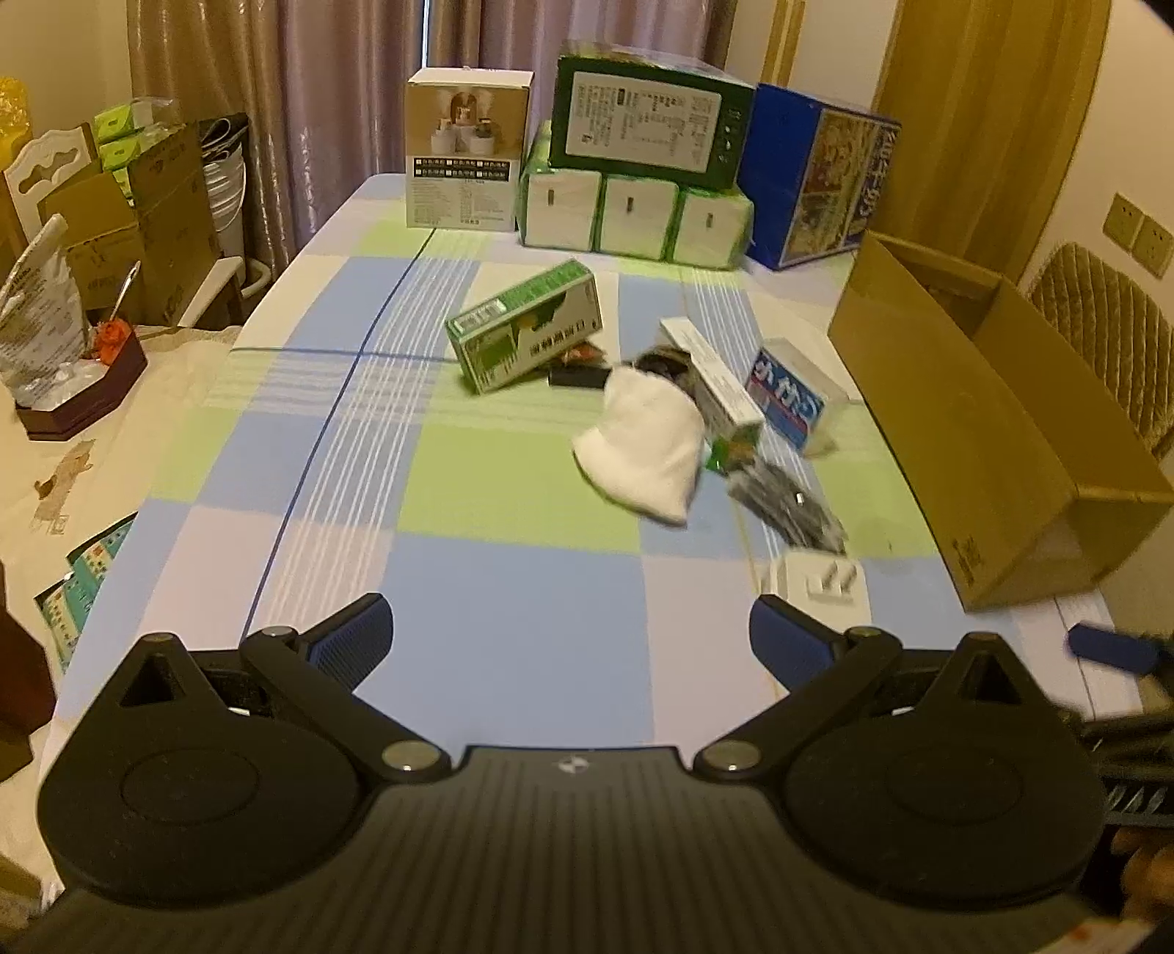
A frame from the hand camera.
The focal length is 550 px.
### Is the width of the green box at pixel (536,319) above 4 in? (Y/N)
N

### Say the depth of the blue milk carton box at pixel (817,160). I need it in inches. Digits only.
20.5

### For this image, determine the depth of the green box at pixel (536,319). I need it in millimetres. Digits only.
392

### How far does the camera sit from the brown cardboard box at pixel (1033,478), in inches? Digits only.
9.9

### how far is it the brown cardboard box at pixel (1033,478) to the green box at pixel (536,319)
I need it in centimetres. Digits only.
36.2

